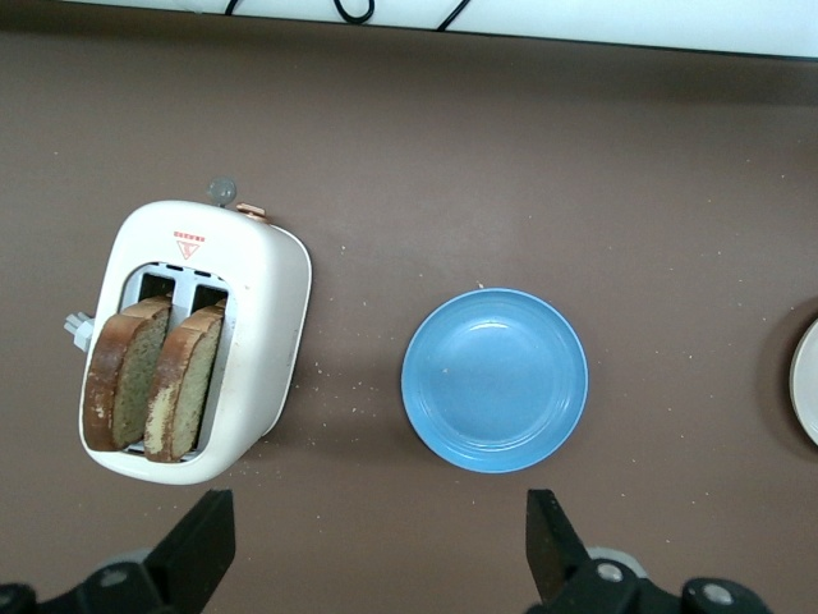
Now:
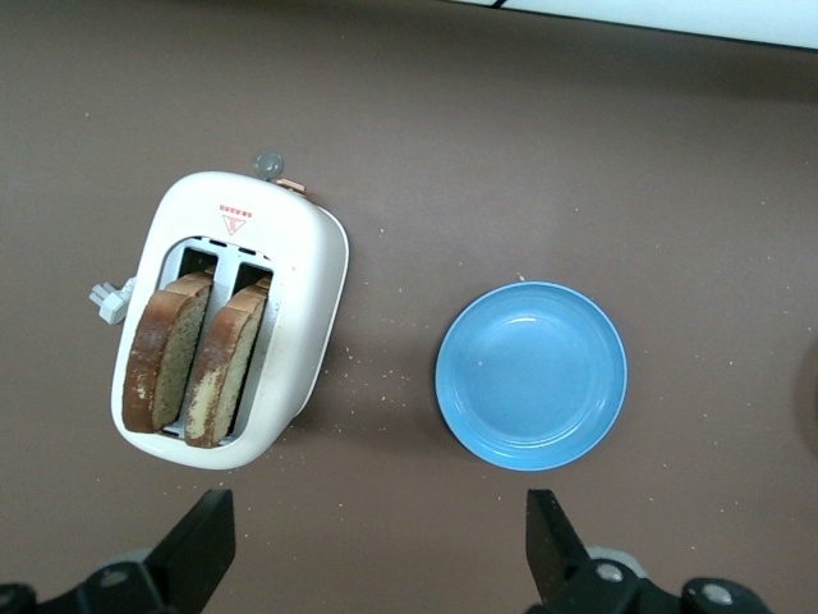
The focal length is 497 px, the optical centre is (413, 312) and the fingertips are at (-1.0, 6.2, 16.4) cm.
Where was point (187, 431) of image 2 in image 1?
[146, 447]
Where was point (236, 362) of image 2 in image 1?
[193, 378]
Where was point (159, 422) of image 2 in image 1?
[121, 441]
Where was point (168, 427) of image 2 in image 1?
[132, 446]
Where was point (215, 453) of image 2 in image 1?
[178, 468]
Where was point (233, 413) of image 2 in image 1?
[196, 429]
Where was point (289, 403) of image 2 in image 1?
[253, 417]
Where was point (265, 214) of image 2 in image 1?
[217, 237]
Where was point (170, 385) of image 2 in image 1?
[131, 404]
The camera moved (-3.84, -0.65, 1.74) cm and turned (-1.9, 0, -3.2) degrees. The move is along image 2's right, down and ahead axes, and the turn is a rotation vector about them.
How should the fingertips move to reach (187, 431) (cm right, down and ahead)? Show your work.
Same point in image 1: (146, 447)
Lens distortion: small
Corrected for the turn = (146, 447) rotated by (1.9, 0, 3.2) degrees = (142, 415)
Parallax in x = 142 − 187 = -45 px
Pixels from centre = 142 − 413 = -271 px
Depth = (focal length × move right − pixels from centre × move ahead) ÷ parallax = (497 × (-3.84) − (-271) × 1.74) ÷ (-45) = (-1908.48 − (-471.54)) ÷ (-45) = -1436.94 ÷ (-45) = 31.9 cm
Right of the camera ≈ -14.7 cm
Down from the camera ≈ 7.7 cm
From the fingertips = (right, down, depth) − fingertips = (-14.7, 7.7, 31.9) − (-1.0, 6.2, 16.4) = (-13.7, 1.5, 15.5) cm
Is that point where the fingertips would close? no
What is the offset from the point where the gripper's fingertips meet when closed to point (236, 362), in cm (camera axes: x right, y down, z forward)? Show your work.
Same point in image 1: (193, 378)
Lens distortion: small
Corrected for the turn = (193, 378) rotated by (1.9, 0, 3.2) degrees = (191, 349)
Parallax in x = 191 − 236 = -45 px
Pixels from centre = 191 − 413 = -222 px
Depth = (focal length × move right − pixels from centre × move ahead) ÷ parallax = (497 × (-3.84) − (-222) × 1.74) ÷ (-45) = (-1908.48 − (-386.28)) ÷ (-45) = -1522.2 ÷ (-45) = 33.8 cm
Right of the camera = (x − centre x) × depth ÷ focal length = (236 − 413) × 33.8 ÷ 497 = -12.0 cm
Down from the camera = (y − centre y) × depth ÷ focal length = (362 − 312) × 33.8 ÷ 497 = 3.4 cm
From the fingertips = (right, down, depth) − fingertips = (-12.0, 3.4, 33.8) − (-1.0, 6.2, 16.4) = (-11.0, -2.8, 17.4) cm
Is that point where the fingertips would close? no
